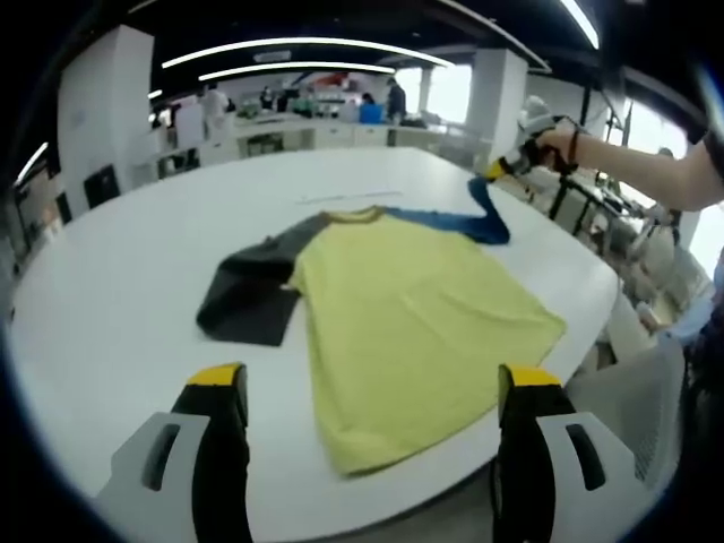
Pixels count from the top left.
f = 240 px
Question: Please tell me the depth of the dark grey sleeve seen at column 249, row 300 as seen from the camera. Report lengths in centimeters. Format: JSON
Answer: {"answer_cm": 27.7}

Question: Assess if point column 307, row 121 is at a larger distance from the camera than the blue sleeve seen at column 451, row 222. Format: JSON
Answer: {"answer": true}

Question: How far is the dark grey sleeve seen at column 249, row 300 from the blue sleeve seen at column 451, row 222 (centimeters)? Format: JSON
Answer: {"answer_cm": 41.2}

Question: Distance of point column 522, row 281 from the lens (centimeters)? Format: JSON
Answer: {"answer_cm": 35.8}

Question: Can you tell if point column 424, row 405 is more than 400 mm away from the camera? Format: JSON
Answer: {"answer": false}

